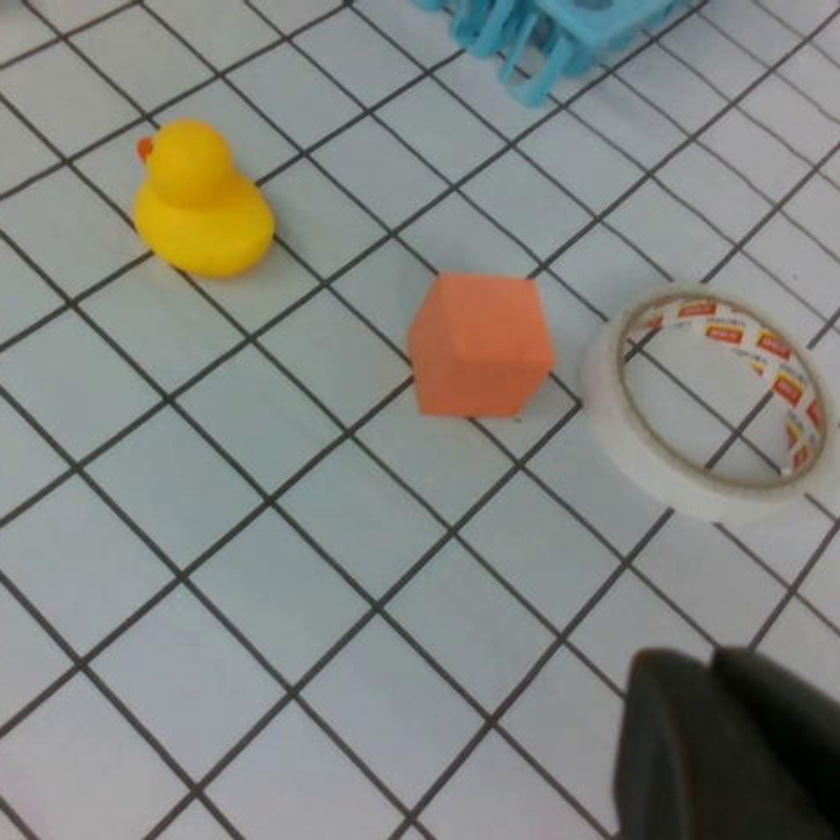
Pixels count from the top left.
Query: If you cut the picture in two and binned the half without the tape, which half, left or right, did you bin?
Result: left
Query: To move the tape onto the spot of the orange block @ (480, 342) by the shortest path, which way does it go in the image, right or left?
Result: left
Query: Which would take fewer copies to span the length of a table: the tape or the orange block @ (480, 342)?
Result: the tape
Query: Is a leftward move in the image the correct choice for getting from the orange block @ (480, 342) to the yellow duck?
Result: yes
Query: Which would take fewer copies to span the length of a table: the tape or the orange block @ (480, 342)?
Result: the tape
